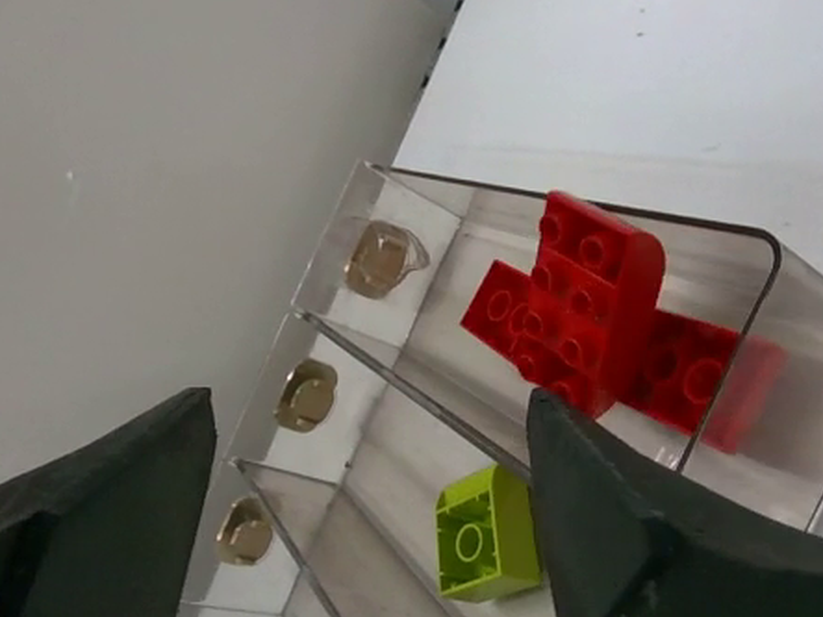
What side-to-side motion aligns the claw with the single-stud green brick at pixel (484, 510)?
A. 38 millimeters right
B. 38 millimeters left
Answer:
A.
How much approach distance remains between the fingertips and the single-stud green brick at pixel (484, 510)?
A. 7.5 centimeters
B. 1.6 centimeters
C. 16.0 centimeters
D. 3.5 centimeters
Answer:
D.
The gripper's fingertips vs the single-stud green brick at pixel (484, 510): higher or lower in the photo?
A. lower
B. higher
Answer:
B.
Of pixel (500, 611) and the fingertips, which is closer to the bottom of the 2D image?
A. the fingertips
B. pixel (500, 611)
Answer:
B.
